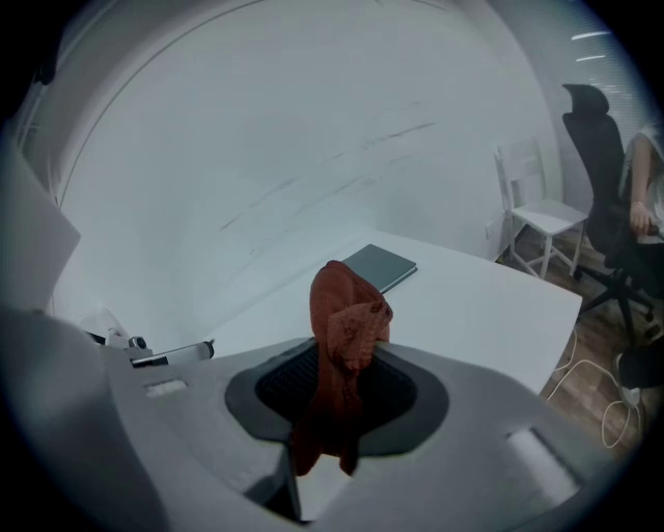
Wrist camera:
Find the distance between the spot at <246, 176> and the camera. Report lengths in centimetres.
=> 48.5
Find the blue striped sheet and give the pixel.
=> no blue striped sheet in view
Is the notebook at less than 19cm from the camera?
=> nope
